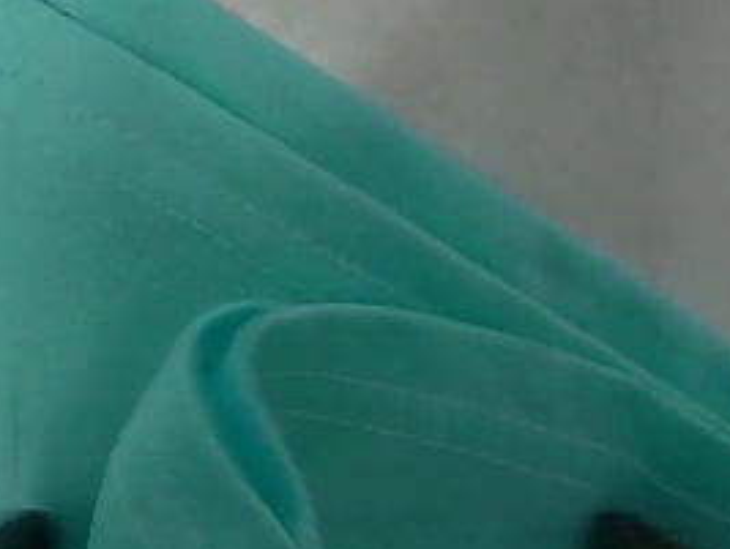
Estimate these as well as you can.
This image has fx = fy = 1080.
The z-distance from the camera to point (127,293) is 13.3 cm.
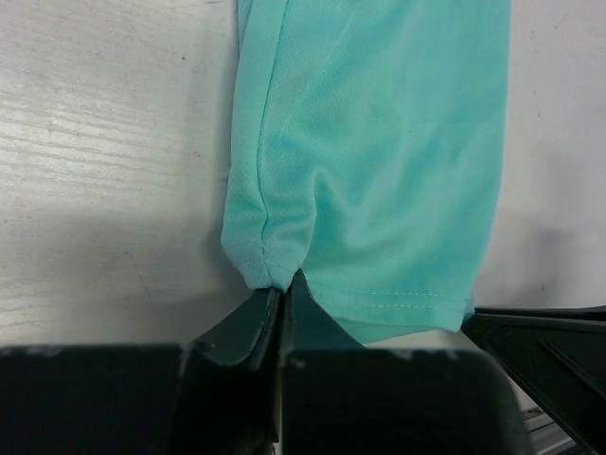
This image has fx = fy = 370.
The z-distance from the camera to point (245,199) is 13.6 cm.
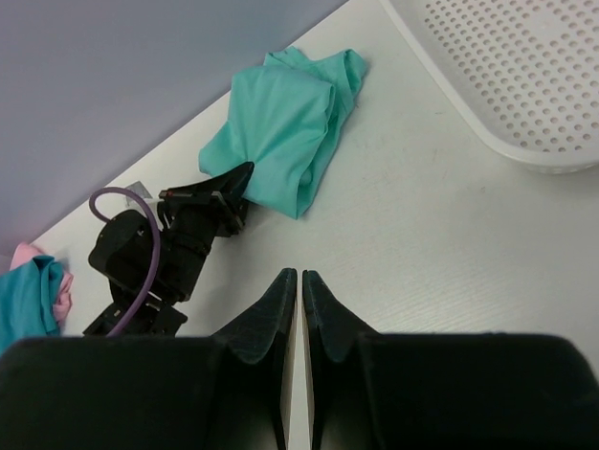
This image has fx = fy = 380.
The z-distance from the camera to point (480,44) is 40.0 cm.
